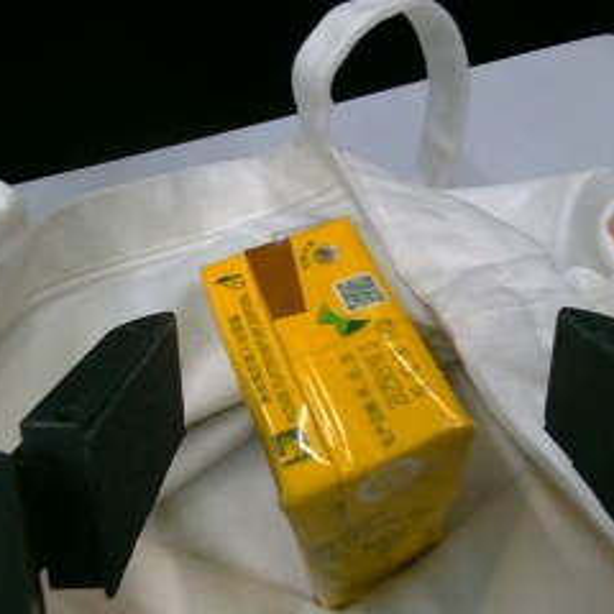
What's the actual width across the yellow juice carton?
38 millimeters.
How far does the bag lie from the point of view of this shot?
154 millimeters.
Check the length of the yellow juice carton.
91 millimeters.
